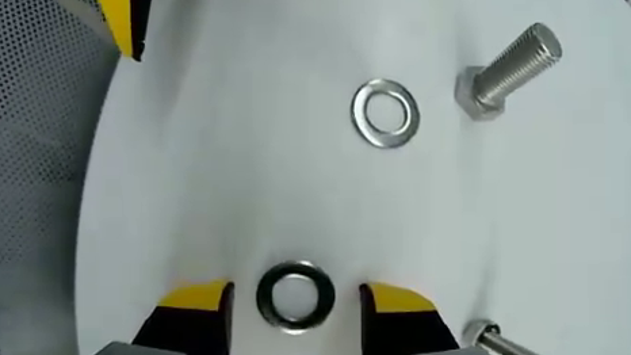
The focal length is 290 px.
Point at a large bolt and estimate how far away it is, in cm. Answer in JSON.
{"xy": [520, 56], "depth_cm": 8.6}
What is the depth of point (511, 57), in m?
0.092
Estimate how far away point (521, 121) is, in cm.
13.3
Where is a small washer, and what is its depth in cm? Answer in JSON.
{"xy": [294, 268], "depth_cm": 12.3}
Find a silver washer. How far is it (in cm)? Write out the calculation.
Pixel: (378, 87)
Edge pixels: (359, 88), (409, 138)
Apparent size = √((409 − 359)² + (138 − 88)²) = 71 px
Physical size ≈ 3.5 cm
Depth = focal length × physical size ÷ apparent size = 290 × 3.5 ÷ 71 = 14.3 cm
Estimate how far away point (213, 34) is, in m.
0.150
